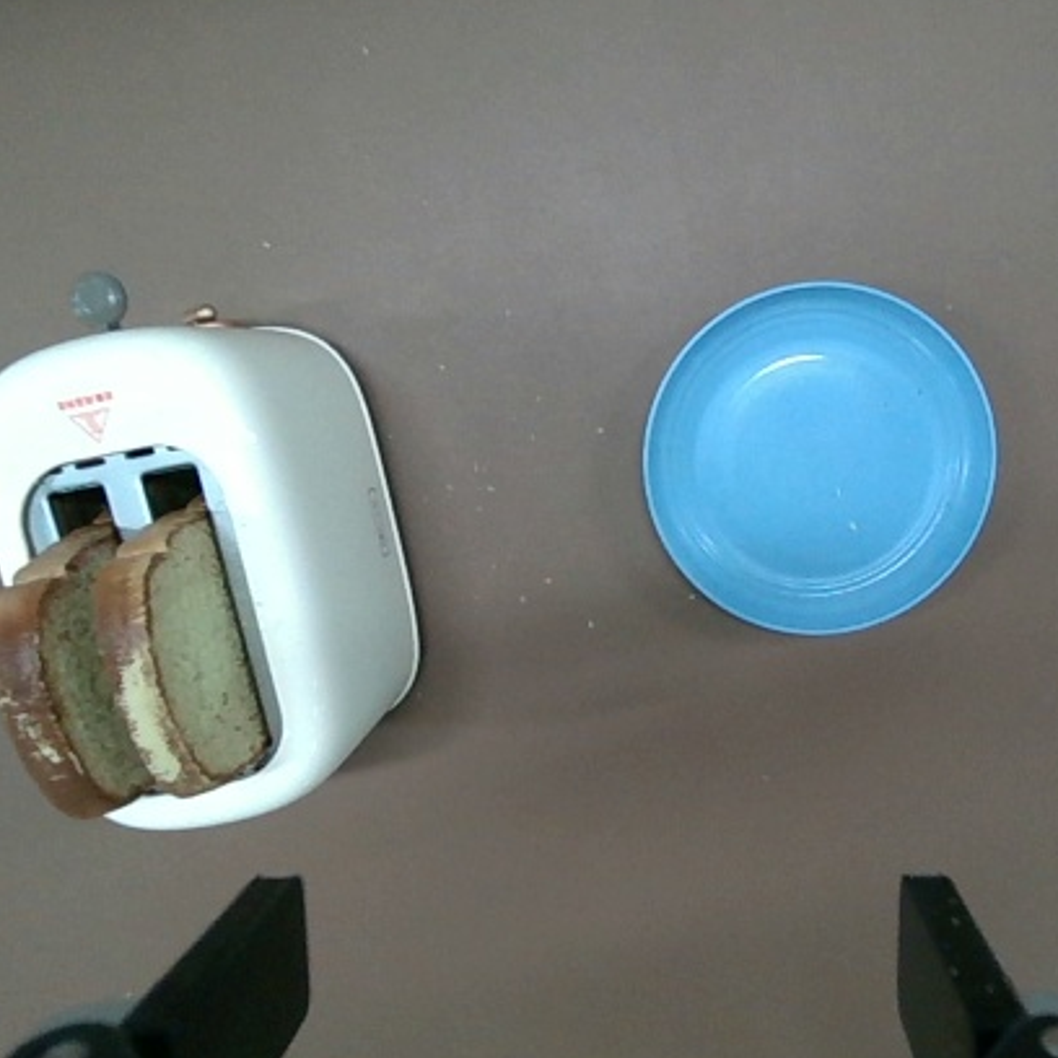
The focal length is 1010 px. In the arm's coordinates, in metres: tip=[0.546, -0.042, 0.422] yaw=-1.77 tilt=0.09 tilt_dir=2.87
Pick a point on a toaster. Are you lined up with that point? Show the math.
Toaster: pixel (123, 421)
Going straight down, the gripper lands at: (655, 499)
Offset right in the picture ~ -0.220 m
Offset up in the picture ~ 0.060 m
Picture right, in the arm's axes = (cos(yaw), sin(yaw)) = (cos(-1.77), sin(-1.77)) = (-0.198, -0.980)
Picture up, in the arm's axes = (-sin(yaw), cos(yaw)) = (0.980, -0.198)
Move = offset right * picture right + offset up * picture up = -0.220 * (-0.198, -0.980) + 0.060 * (0.980, -0.198) = (0.102, 0.204) m
Target = tip + move = (0.546, -0.042) + (0.102, 0.204) = (0.648, 0.162) m
Length of the move = sqrt(0.102**2 + 0.204**2) = 0.228 m
Lined up (within 0.02 m)? 0.228 >= 0.02, so no
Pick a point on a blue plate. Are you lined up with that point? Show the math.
Blue plate: pixel (820, 439)
Going straight down, the gripper lands at: (655, 499)
Offset right in the picture ~ 0.095 m
Offset up in the picture ~ 0.030 m
Picture right, in the arm's axes = (cos(yaw), sin(yaw)) = (cos(-1.77), sin(-1.77)) = (-0.198, -0.980)
Picture up, in the arm's axes = (-sin(yaw), cos(yaw)) = (0.980, -0.198)
Move = offset right * picture right + offset up * picture up = 0.095 * (-0.198, -0.980) + 0.030 * (0.980, -0.198) = (0.011, -0.099) m
Target = tip + move = (0.546, -0.042) + (0.011, -0.099) = (0.557, -0.141) m
Length of the move = sqrt(0.011**2 + (-0.099)**2) = 0.100 m
Lined up (within 0.02 m)? 0.100 >= 0.02, so no
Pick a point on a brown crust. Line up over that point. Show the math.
Brown crust: pixel (14, 615)
Going straight down, the gripper lands at: (655, 499)
Offset right in the picture ~ -0.233 m
Offset up in the picture ~ -0.006 m
Picture right, in the arm's axes = (cos(yaw), sin(yaw)) = (cos(-1.77), sin(-1.77)) = (-0.198, -0.980)
Picture up, in the arm's axes = (-sin(yaw), cos(yaw)) = (0.980, -0.198)
Move = offset right * picture right + offset up * picture up = -0.233 * (-0.198, -0.980) + (-0.006) * (0.980, -0.198) = (0.040, 0.230) m
Target = tip + move = (0.546, -0.042) + (0.040, 0.230) = (0.586, 0.188) m
Length of the move = sqrt(0.040**2 + 0.230**2) = 0.233 m
Lined up before moving (within 0.02 m)? 0.233 >= 0.02, so no
